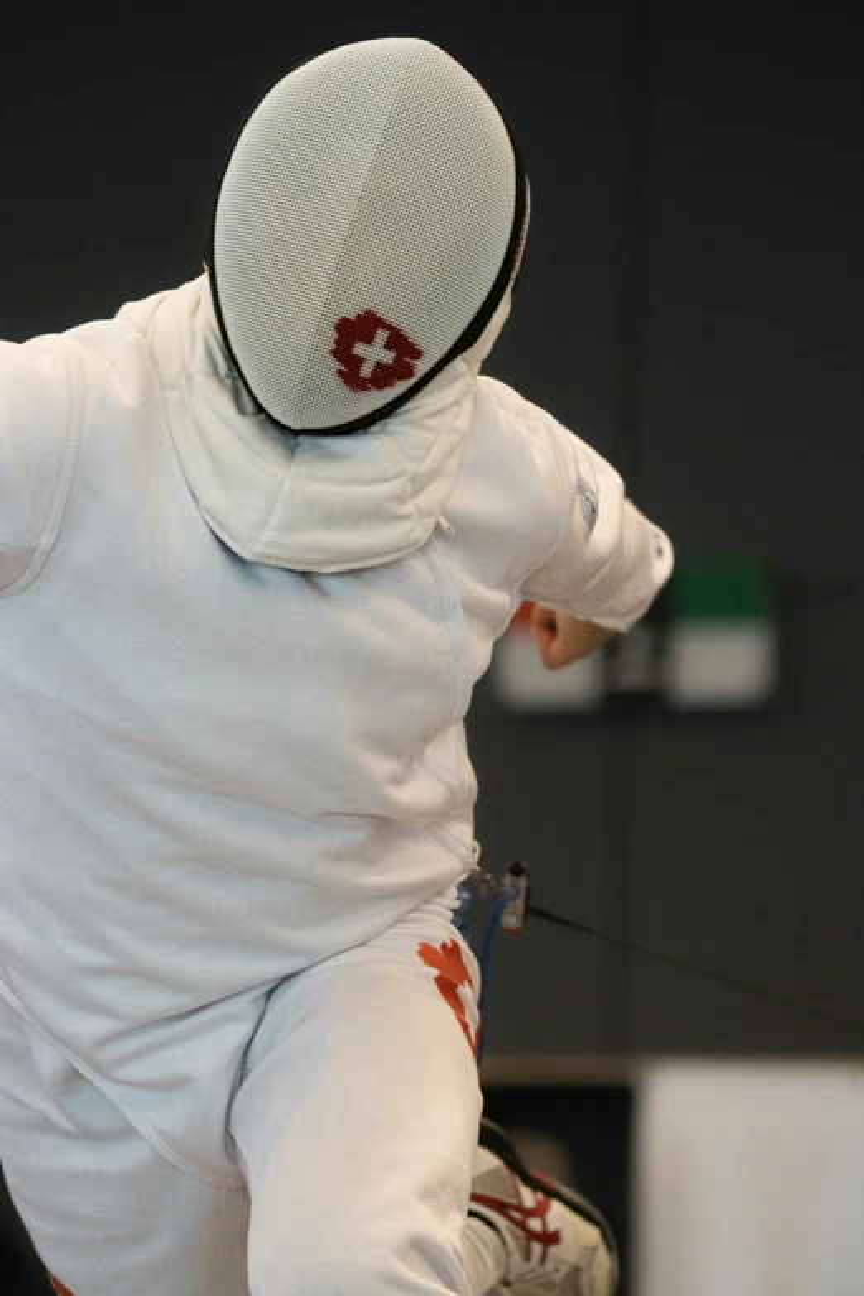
depth of the spot at (462,643) (m): 1.78
the fencing mask at (363,232) distance from viewpoint (m): 1.64
sensor-to-spot at (224,1002) distance (m): 1.81
point-to-point distance the fencing mask at (363,232)–the spot at (191,1033) (m): 0.61
the spot at (191,1033) range from camera (m): 1.80
Euclidean distance the spot at (224,1002) to the spot at (462,643) (m): 0.32
viewer distance to the spot at (249,952) (m): 1.79
